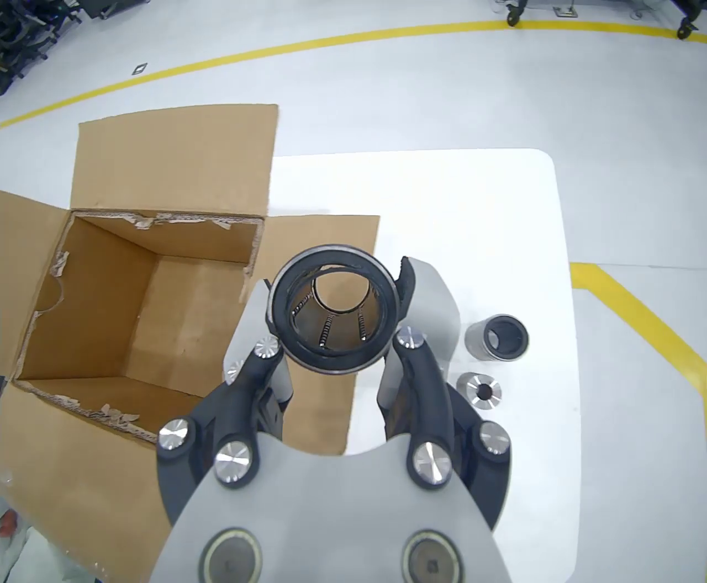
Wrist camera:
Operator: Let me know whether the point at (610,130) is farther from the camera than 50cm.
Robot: yes
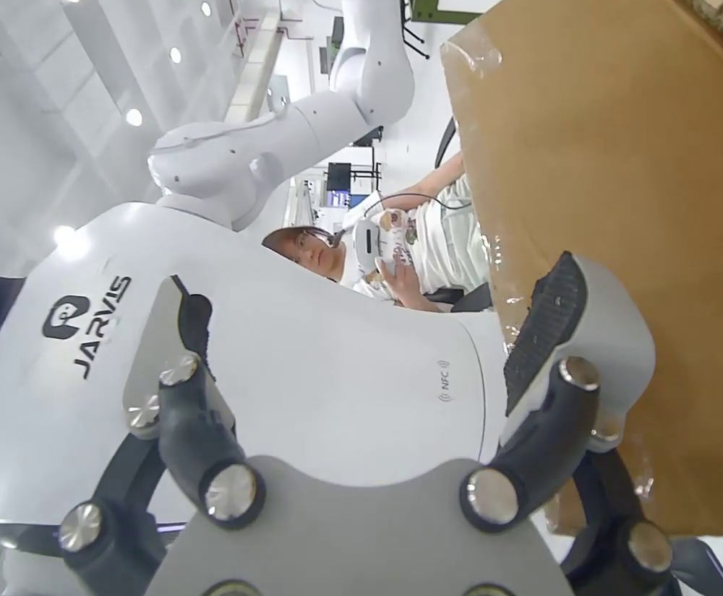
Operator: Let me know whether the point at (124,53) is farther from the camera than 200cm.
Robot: yes
